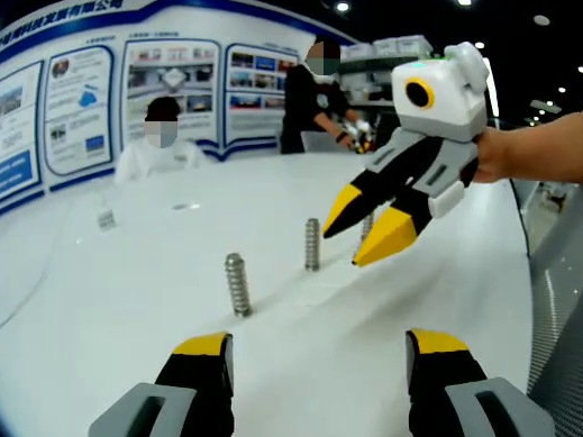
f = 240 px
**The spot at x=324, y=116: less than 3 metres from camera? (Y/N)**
Y.

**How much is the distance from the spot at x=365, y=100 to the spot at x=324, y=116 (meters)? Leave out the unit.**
1.2

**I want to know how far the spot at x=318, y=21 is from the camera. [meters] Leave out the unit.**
2.3

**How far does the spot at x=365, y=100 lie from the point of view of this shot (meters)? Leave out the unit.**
2.2

